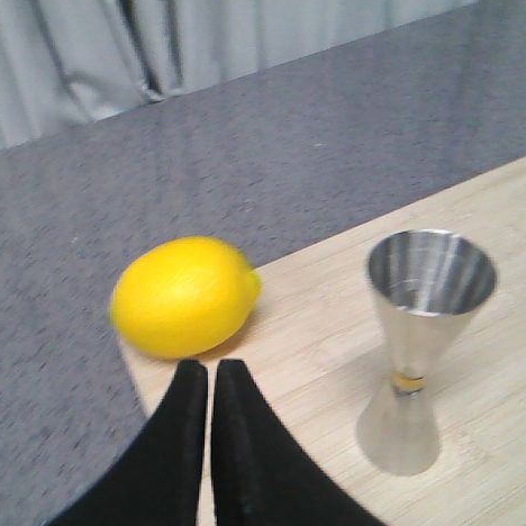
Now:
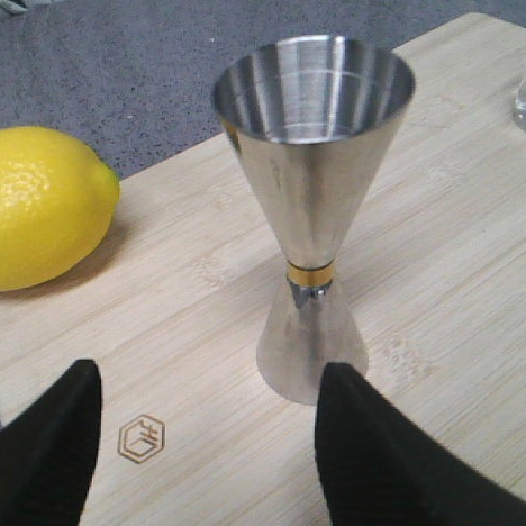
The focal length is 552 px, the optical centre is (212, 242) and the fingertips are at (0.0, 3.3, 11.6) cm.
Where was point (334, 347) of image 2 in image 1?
[418, 434]
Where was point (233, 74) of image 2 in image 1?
[379, 249]
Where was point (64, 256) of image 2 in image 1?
[218, 336]
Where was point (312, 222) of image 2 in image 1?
[418, 354]
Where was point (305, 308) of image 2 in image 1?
[401, 403]
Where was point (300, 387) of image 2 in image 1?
[391, 461]
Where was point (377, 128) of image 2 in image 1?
[471, 308]
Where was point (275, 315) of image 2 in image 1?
[375, 404]
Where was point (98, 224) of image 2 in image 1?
[242, 315]
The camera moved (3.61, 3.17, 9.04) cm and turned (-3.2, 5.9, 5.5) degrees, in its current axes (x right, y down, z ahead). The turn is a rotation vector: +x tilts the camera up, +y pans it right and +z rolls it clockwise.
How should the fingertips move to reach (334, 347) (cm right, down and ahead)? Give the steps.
In image 1: (418, 434)
Lens distortion: small, but there's too little parallax to triangulate reliably
Depth ≈ 19.0 cm
Right of the camera = (x - centre x) · depth / focal length = (334 - 212) · 19.0 / 552 = 4.2 cm
Down from the camera = (y - centre y) · depth / focal length = (347 - 242) · 19.0 / 552 = 3.6 cm
From the fingertips = (right, down, depth) - fingertips = (4.2, 3.6, 19.0) - (0.0, 3.3, 11.6) = (4.2, 0.3, 7.4) cm
Would closing now pinch that exact spot? no
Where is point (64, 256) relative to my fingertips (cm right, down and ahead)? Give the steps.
In image 1: (218, 336)
Lens distortion: small
Corrected for the turn = (218, 336) rotated by (3.2, -5.9, -5.5) degrees = (169, 307)
Parallax in x = 169 - 64 = 105 px
Pixels from centre = 169 - 212 = -43 px
Depth = (focal length · move right - pixels from centre · move ahead) / parallax = (552 · 3.61 - (-43) · 9.04) / 105 = (1992.72 - (-388.72)) / 105 = 2381.44 / 105 = 22.7 cm
Right of the camera = (x - centre x) · depth / focal length = (64 - 212) · 22.7 / 552 = -6.1 cm
Down from the camera = (y - centre y) · depth / focal length = (256 - 242) · 22.7 / 552 = 0.6 cm
From the fingertips = (right, down, depth) - fingertips = (-6.1, 0.6, 22.7) - (0.0, 3.3, 11.6) = (-6.1, -2.7, 11.1) cm
Would closing now pinch that exact spot? no
